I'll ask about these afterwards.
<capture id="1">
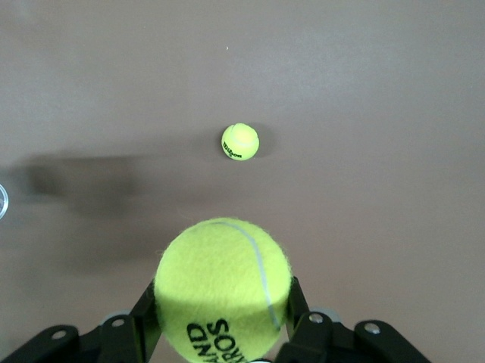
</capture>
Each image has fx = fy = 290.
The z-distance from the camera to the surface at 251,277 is 112 mm.
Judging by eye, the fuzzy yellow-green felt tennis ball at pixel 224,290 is 110 mm from the camera.
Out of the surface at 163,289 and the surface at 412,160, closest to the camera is the surface at 163,289.
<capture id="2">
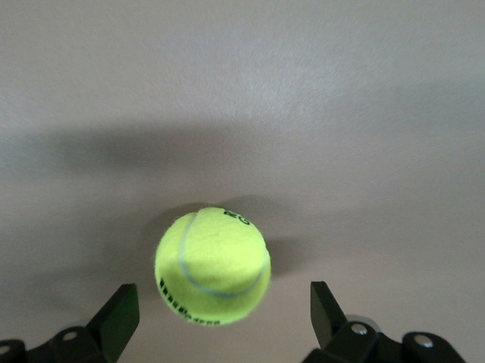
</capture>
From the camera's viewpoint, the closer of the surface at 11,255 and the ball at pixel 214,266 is the ball at pixel 214,266.
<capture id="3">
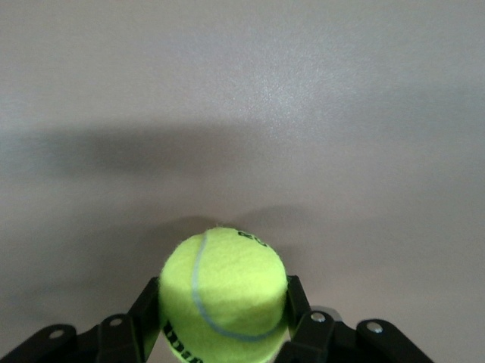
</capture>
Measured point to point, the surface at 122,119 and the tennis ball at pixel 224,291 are 111 mm apart.
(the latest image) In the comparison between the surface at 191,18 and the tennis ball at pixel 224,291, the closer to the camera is the tennis ball at pixel 224,291.
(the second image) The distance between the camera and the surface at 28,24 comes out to 168 mm.
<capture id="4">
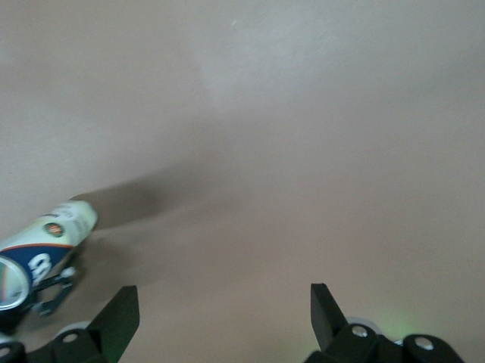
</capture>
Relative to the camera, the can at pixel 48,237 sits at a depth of 411 mm.
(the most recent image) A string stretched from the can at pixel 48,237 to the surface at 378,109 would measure 560 mm.
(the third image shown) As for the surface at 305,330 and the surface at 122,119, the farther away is the surface at 122,119.
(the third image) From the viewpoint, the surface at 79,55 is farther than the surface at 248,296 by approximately 34 mm.
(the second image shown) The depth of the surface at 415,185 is 209 mm.
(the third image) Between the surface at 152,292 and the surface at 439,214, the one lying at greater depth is the surface at 439,214.
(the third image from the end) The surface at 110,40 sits 173 mm from the camera.
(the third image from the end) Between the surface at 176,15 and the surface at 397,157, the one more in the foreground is the surface at 176,15.
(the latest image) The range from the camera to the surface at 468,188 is 559 mm.
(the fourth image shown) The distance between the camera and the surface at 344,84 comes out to 495 mm.
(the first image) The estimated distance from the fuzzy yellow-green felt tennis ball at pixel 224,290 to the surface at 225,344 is 21 mm.
